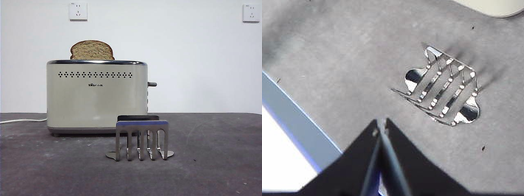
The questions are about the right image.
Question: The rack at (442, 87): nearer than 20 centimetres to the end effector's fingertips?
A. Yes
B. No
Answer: B

